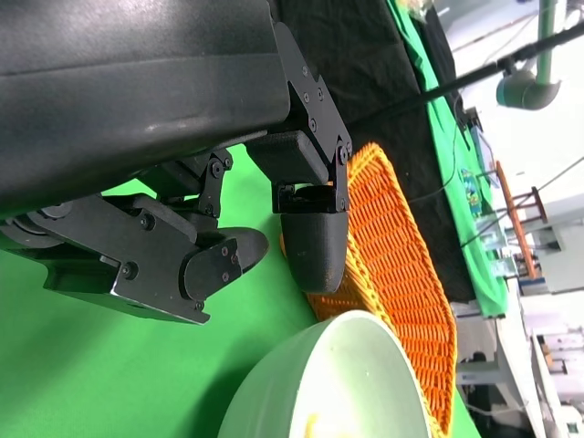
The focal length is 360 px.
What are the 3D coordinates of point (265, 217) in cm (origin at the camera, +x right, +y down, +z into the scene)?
(-3.1, -0.2, 34.1)

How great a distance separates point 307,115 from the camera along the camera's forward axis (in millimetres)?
112

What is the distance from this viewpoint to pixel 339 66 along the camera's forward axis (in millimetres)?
811

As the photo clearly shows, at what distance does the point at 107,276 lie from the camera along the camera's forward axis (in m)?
0.08

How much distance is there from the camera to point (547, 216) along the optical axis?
4.430 feet

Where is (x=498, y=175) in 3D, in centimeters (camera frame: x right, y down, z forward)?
(65.5, -14.5, 117.4)

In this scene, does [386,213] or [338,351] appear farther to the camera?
[386,213]

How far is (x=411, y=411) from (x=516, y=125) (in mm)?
1751

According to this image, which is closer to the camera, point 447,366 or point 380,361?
point 380,361

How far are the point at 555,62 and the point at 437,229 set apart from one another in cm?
75.7

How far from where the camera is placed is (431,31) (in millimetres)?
1006

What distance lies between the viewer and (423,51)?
833 mm

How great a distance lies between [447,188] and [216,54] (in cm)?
89.3

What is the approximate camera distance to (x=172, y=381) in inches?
8.73

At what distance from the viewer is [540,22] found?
3.680ft

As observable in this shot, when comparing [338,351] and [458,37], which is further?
[458,37]

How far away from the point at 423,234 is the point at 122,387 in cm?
86.8

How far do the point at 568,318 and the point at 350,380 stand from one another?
8.06 meters

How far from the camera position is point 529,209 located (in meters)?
1.15

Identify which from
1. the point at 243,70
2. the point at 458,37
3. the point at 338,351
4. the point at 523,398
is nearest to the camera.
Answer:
the point at 243,70

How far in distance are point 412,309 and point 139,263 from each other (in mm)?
441

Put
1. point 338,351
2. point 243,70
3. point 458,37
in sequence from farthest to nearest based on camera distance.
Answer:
point 458,37
point 338,351
point 243,70

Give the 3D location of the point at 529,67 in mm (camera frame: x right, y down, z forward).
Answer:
(817, -538, 1260)
